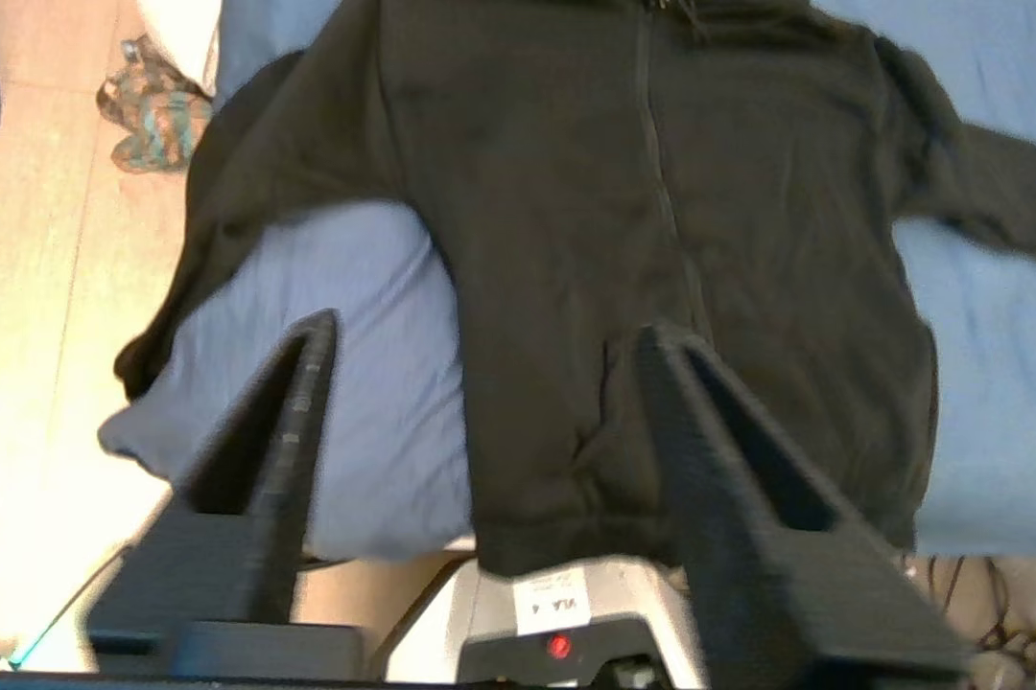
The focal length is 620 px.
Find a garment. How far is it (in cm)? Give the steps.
Position in the image: (655, 164)
Endpoints: (241, 91), (933, 423)
Size in pixels = √((933 - 241)² + (423 - 91)²) = 768 px
True size ≈ 63.7 cm
Distance = focal length · true size / size in pixels = 620 · 63.7 / 768 = 51.4 cm
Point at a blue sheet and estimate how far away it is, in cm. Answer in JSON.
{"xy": [387, 514], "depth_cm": 49.1}
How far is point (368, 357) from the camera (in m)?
0.452
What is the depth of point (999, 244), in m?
0.607
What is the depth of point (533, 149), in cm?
51.1
